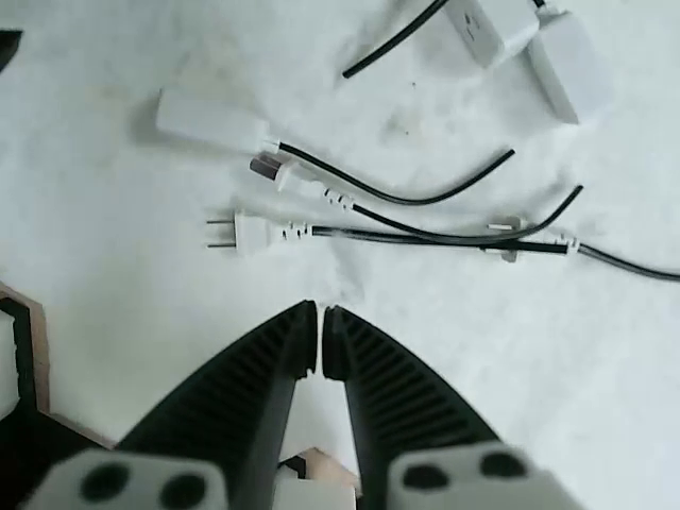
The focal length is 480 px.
**From the camera, how far is the loose two-prong plug at pixel column 244, row 231?**
252 mm

**From the camera, how far is pixel column 343, row 409?**
267 mm

**From the camera, how far is pixel column 333, row 273?**
256 mm

**From the camera, how far is pixel column 169, row 146?**
245 mm

**From the camera, how far is pixel column 78, row 137?**
243 mm

**From the camera, how far is pixel column 72, row 86?**
240 mm

**Distance of pixel column 100, row 412 from the lens?**
268 mm

**What's the as-the-crow-flies distance from pixel column 343, row 409 to the loose two-prong plug at pixel column 244, row 231?**
112 mm

